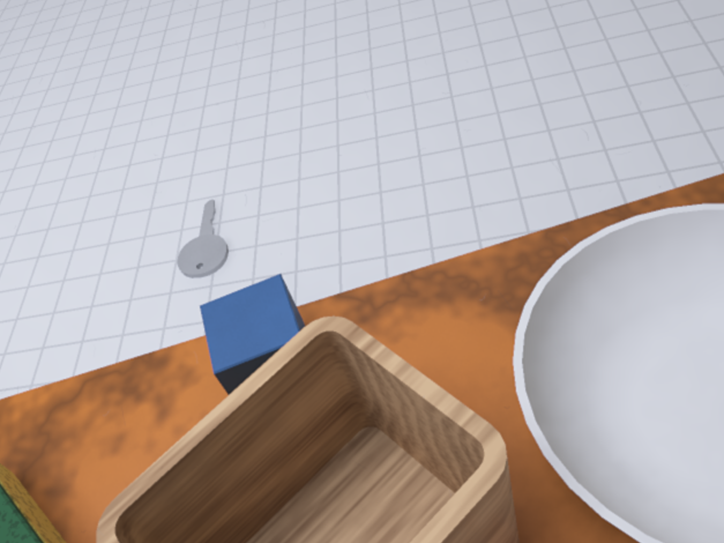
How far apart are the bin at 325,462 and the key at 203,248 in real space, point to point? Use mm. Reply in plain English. ~147 millimetres
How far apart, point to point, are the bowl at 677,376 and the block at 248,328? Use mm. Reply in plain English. About 165 millimetres.
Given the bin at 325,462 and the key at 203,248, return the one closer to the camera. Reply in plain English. It's the bin.
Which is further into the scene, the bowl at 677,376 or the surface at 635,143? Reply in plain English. The surface at 635,143 is further away.
